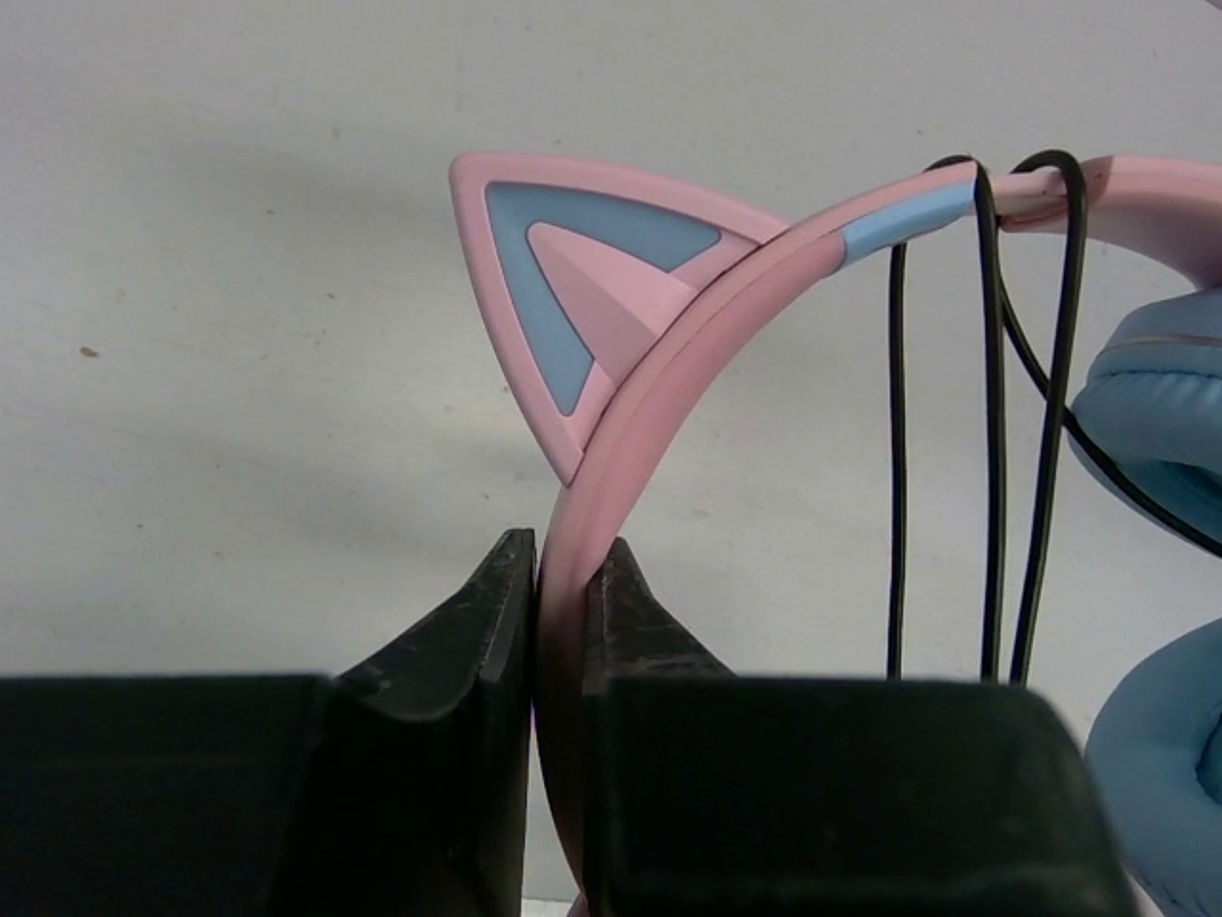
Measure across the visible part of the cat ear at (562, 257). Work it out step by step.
Real size ≈ 4.2 cm
Edges: (454, 164), (657, 338)
Size in the image = √((657 − 454)² + (338 − 164)²) = 267 px
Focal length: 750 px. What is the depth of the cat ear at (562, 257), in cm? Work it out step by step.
Distance = focal length × real size ÷ size in the image = 750 × 4.2 ÷ 267 = 11.8 cm
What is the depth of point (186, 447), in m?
0.337
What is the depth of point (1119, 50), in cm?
54.4
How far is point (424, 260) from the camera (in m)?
0.376
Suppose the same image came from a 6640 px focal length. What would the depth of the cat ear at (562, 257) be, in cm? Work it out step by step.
Distance = focal length × real size ÷ size in the image = 6640 × 4.2 ÷ 267 = 104.4 cm
